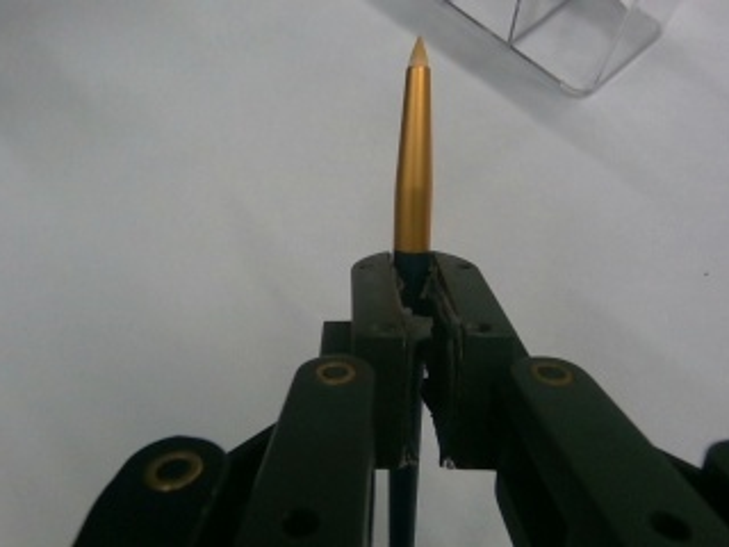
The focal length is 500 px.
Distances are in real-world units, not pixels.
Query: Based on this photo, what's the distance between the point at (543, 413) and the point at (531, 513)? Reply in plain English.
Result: approx 13 millimeters
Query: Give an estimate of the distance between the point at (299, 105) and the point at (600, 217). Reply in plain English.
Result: I'd say 137 millimeters.
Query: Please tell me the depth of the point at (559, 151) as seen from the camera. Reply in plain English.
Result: Roughly 205 millimeters from the viewpoint.
